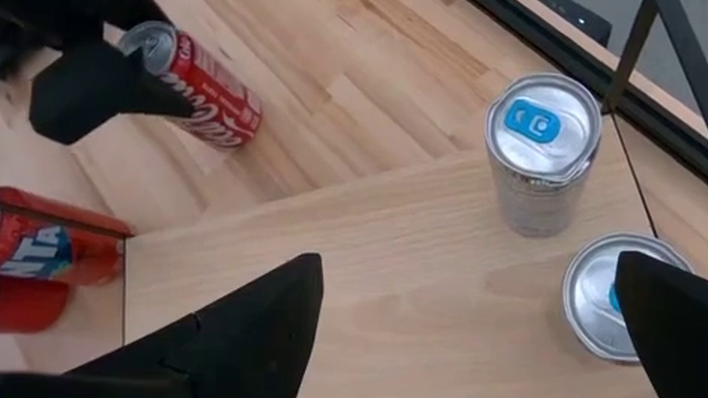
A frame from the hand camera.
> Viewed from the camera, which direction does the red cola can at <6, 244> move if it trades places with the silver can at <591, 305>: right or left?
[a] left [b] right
[b] right
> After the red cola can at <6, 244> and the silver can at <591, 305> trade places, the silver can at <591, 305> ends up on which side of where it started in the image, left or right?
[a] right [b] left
[b] left
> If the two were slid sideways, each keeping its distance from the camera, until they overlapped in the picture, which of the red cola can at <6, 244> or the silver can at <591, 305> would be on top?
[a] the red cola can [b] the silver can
[b] the silver can
